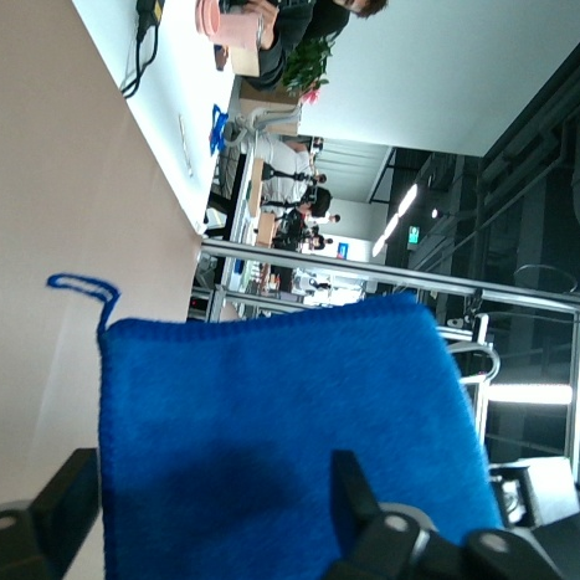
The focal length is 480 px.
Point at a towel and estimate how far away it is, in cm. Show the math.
Location: (280, 421)
Edges: (101, 449), (461, 384)
Span in pixels = √((461 - 101)² + (449 - 384)²) = 366 px
Real span ≈ 13.5 cm
Distance from the camera = focal length × real span / span in pixels = 480 × 13.5 / 366 = 17.7 cm
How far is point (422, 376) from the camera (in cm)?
18.5
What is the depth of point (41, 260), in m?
0.620
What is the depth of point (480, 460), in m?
0.177
